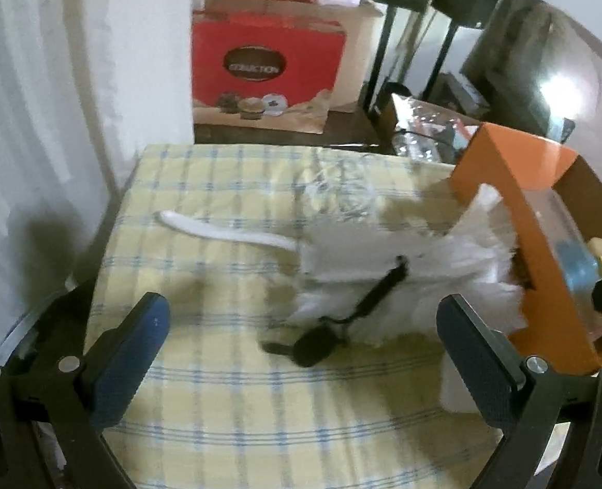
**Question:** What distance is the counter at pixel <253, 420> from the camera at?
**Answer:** approximately 20.2 cm

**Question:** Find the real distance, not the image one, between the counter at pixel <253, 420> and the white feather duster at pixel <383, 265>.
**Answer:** approximately 14.8 cm

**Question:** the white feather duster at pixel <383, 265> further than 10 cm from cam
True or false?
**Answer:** true

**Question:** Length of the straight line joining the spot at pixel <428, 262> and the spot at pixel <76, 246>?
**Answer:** approximately 44.1 cm

